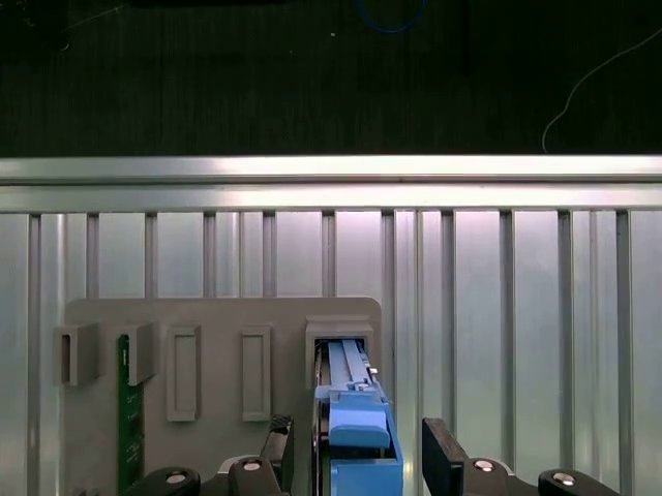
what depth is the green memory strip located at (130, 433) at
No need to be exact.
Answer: 0.25 m.
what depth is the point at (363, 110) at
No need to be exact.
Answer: 1.09 m.
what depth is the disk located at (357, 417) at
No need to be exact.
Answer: 0.12 m.
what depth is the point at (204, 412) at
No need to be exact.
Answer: 0.26 m.
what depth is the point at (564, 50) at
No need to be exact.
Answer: 1.10 m.
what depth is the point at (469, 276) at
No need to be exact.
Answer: 0.27 m.
